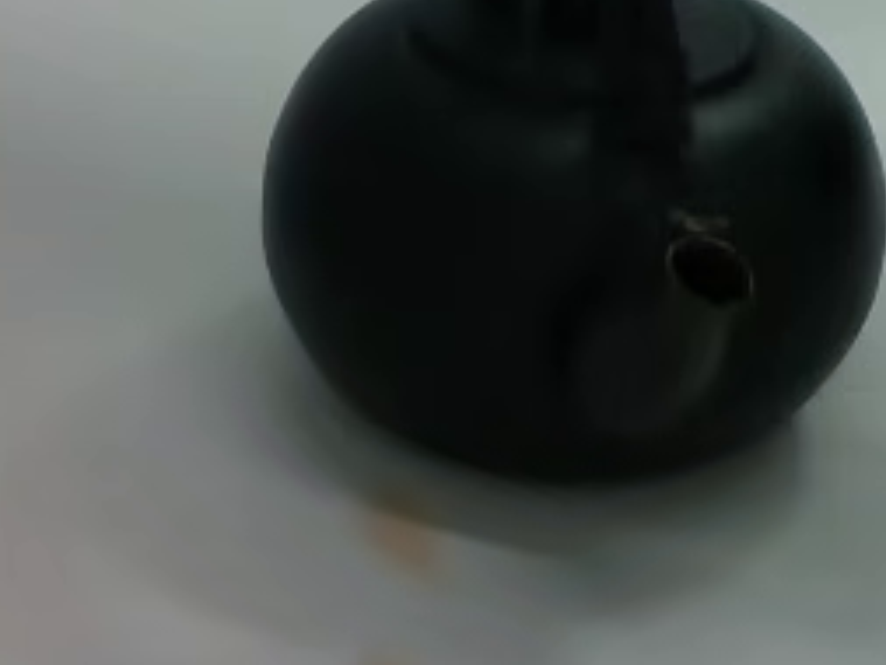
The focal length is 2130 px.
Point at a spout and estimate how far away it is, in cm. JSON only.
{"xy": [649, 351], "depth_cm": 38.6}
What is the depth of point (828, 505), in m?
0.446
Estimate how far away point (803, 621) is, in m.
0.411
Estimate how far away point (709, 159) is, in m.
0.398
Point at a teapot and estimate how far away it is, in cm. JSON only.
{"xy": [579, 187], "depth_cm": 39.1}
